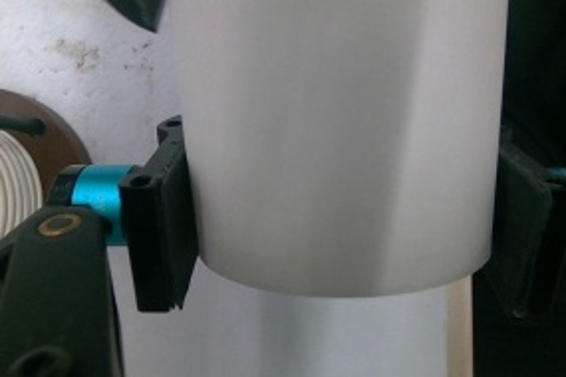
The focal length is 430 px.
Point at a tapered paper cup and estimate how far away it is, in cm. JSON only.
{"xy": [336, 88], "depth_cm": 6.6}
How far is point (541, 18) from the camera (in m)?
0.317
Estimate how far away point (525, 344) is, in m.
0.367
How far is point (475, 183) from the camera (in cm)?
7.5
